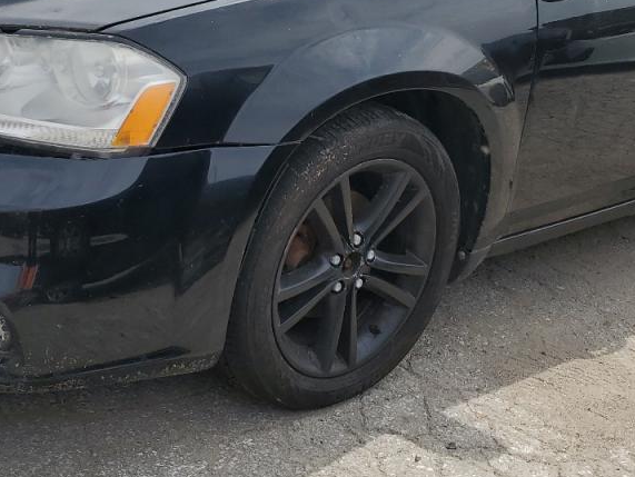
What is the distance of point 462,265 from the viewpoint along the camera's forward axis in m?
3.23

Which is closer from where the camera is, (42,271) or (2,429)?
(42,271)

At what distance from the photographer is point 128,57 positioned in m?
2.32

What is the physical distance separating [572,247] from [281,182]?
2009mm

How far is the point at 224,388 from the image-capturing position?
299cm

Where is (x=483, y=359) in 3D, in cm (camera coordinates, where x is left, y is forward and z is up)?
(-45, 339, -33)

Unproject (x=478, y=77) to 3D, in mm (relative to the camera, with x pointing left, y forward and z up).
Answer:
(-388, 2909, 390)

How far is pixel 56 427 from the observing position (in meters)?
2.76

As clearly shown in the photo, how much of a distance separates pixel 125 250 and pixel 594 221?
1822 millimetres

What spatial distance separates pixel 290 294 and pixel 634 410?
1101 mm

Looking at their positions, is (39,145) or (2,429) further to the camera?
(2,429)

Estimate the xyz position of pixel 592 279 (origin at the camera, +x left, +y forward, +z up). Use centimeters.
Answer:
(-91, 408, -13)

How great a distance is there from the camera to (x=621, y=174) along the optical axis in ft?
11.8

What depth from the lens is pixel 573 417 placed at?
3.18 meters

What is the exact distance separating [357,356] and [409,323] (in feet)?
0.59

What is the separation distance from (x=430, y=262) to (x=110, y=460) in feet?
3.04

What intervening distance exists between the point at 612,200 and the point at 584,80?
56 centimetres

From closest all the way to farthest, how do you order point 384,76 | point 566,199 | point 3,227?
point 3,227 → point 384,76 → point 566,199

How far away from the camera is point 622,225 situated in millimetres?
4610

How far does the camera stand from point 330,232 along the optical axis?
2.75 metres

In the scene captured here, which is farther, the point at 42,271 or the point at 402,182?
the point at 402,182

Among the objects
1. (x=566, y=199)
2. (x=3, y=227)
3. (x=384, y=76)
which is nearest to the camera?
(x=3, y=227)

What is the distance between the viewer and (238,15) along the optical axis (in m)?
2.46
